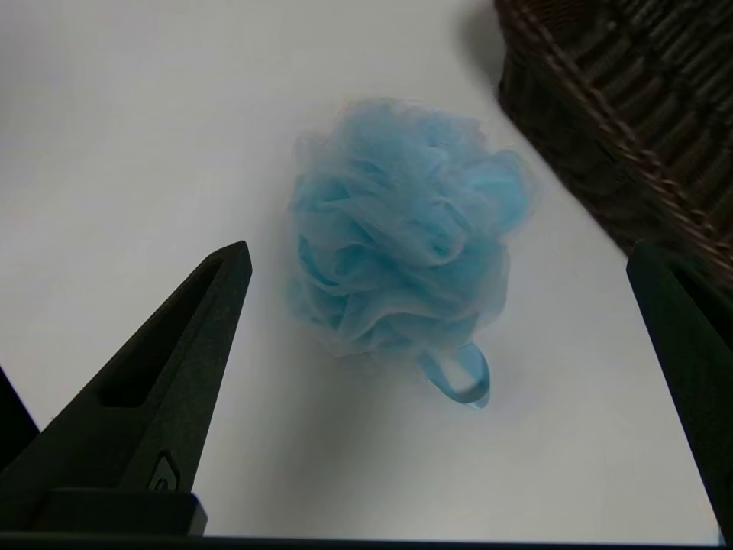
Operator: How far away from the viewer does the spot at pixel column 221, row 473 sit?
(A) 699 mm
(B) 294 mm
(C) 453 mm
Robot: B
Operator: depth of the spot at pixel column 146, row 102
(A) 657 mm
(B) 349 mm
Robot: B
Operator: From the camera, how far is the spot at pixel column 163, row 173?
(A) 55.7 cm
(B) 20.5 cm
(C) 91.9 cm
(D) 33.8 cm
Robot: D
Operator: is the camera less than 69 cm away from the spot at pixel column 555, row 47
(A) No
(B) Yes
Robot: B
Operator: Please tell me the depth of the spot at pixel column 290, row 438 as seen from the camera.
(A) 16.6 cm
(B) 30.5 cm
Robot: B
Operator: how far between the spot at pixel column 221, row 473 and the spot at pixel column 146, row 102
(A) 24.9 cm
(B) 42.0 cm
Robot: A
